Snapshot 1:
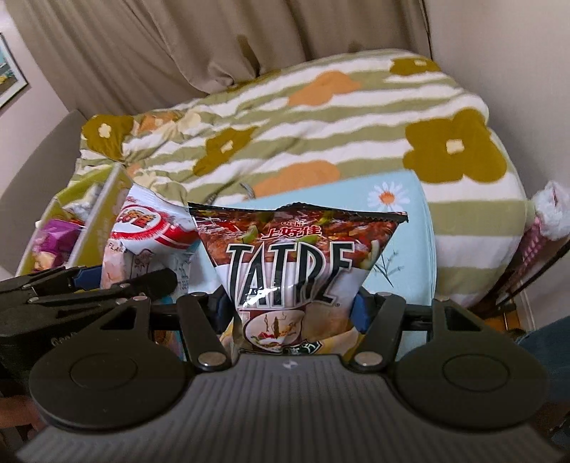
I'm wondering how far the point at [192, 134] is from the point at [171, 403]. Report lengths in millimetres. Just about 1098 millimetres.
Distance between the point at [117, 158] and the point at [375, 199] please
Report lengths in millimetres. About 1251 millimetres.
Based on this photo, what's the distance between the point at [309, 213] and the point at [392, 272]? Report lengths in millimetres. ~175 millimetres
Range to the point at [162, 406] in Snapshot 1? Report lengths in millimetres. Roughly 38 millimetres from the viewpoint.
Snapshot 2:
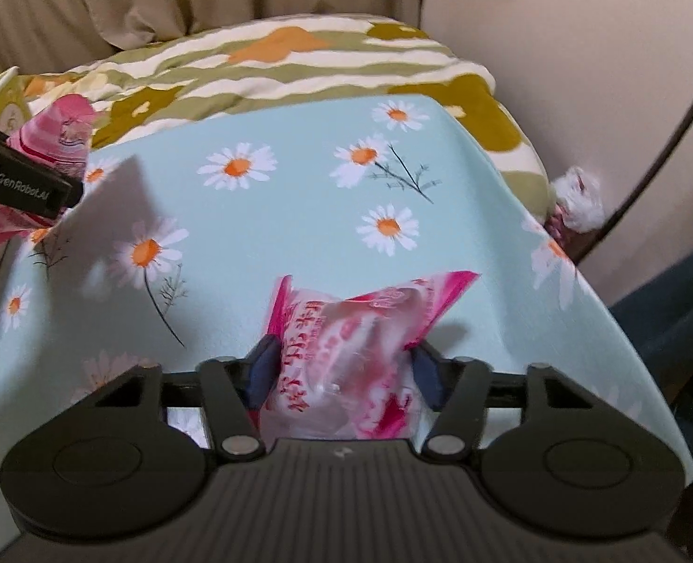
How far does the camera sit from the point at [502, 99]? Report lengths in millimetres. About 852 millimetres from the camera.
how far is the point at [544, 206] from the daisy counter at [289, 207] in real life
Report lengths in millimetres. Just about 507 millimetres.
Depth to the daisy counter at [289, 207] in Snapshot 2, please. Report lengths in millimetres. Close to 228 millimetres.
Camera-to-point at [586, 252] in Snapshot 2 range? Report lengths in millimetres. About 524 millimetres from the camera.
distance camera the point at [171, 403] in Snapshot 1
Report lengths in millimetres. Roughly 40 millimetres from the viewpoint.
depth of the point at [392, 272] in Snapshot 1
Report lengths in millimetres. The point at [392, 272] in Snapshot 1 sits about 253 millimetres away.
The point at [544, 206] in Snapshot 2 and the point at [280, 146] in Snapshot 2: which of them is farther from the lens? It's the point at [544, 206] in Snapshot 2.
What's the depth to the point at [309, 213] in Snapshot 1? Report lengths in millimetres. 118 millimetres or so.
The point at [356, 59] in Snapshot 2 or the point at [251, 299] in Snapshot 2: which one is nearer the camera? The point at [251, 299] in Snapshot 2, I think.
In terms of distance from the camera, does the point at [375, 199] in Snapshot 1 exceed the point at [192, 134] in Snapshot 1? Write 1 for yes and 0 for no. 0
